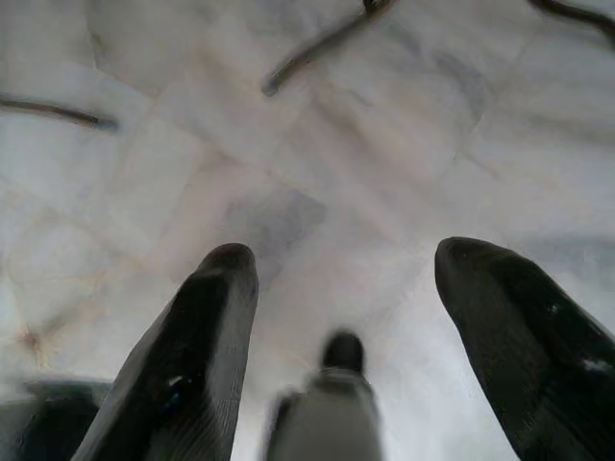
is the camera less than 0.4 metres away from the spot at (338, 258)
no
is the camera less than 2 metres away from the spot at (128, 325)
yes
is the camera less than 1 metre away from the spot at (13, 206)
yes
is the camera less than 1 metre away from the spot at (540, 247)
yes
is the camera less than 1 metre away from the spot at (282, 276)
yes
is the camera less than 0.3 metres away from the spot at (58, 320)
no
